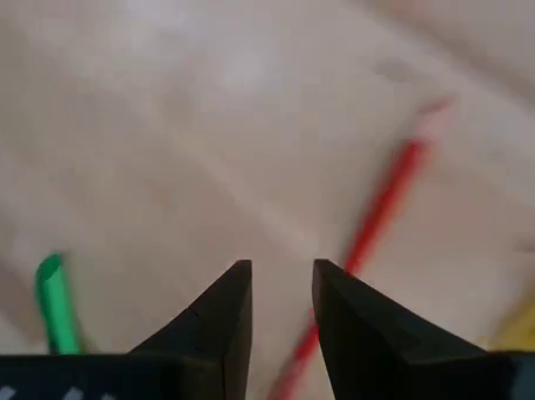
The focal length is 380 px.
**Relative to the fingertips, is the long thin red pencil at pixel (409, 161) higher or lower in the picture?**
Higher.

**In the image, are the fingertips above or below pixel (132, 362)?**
Above.

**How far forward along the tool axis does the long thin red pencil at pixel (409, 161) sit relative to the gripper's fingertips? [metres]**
Approx. 0.036 m.

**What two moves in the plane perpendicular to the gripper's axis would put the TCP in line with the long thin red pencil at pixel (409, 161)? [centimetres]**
Right by 4.6 cm; up by 2.5 cm.

